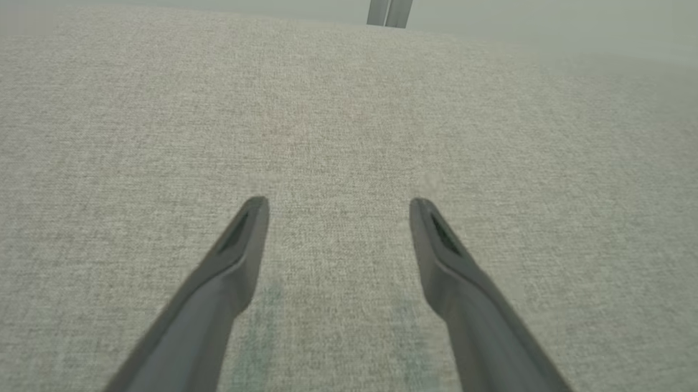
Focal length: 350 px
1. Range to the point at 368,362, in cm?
11.8 centimetres
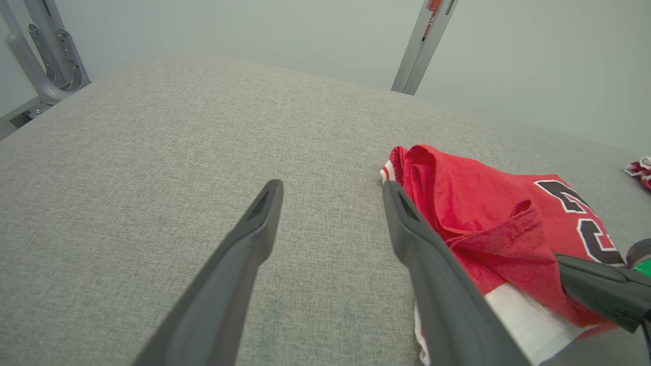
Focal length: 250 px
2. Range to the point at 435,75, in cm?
70.2 centimetres
